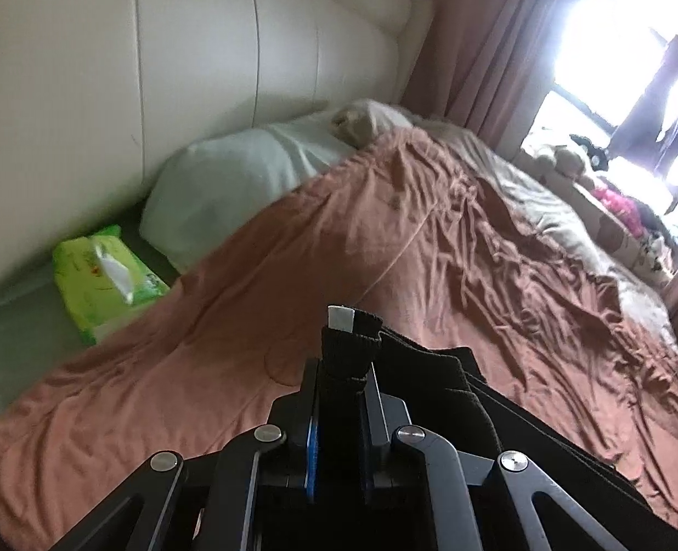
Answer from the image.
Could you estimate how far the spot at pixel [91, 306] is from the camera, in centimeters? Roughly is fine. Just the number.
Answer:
23
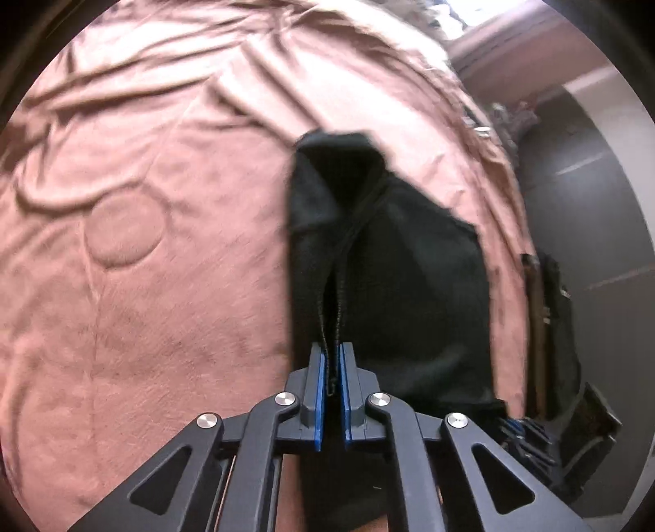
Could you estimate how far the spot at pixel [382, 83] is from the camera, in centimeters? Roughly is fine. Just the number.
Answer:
32
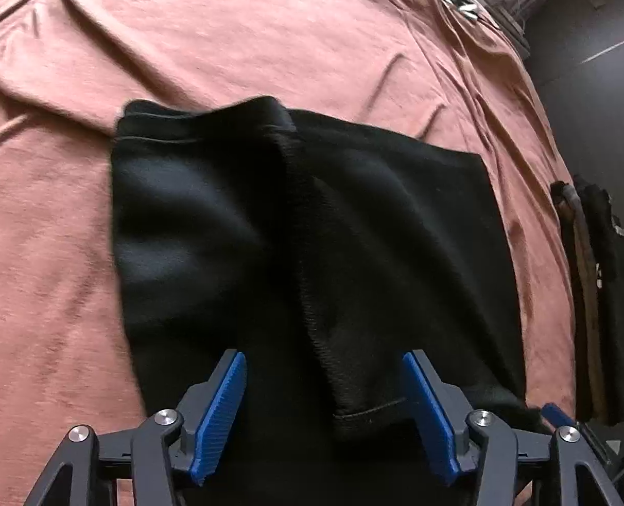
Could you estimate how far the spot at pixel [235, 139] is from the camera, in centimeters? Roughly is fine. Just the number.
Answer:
13
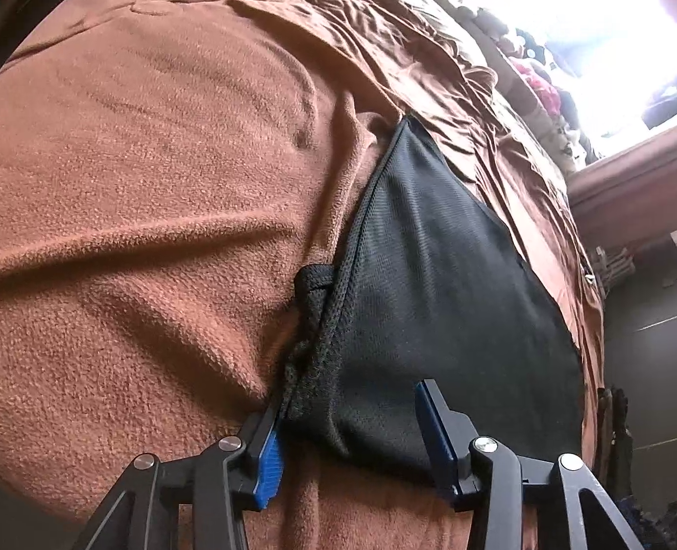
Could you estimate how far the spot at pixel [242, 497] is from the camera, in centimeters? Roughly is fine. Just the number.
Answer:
6
